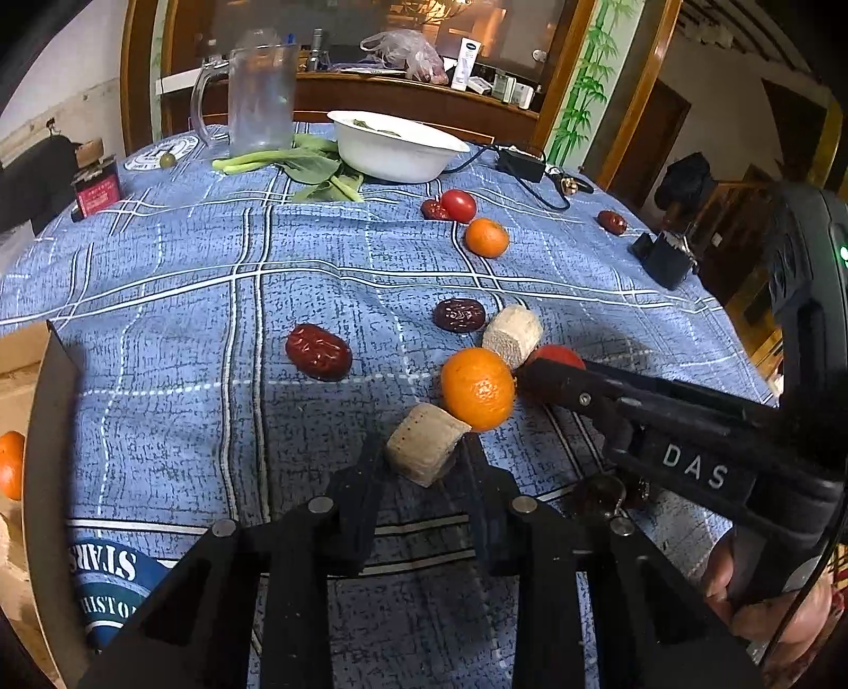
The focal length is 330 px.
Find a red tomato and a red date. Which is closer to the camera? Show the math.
Red tomato: pixel (557, 352), depth ~ 15.8 cm
Red date: pixel (319, 352), depth ~ 13.6 cm
Comparison: 13.6 < 15.8
Answer: red date
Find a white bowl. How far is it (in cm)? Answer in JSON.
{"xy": [416, 156], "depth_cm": 25.7}
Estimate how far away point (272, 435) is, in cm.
12.0
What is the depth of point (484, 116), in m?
0.685
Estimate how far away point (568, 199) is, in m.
0.413
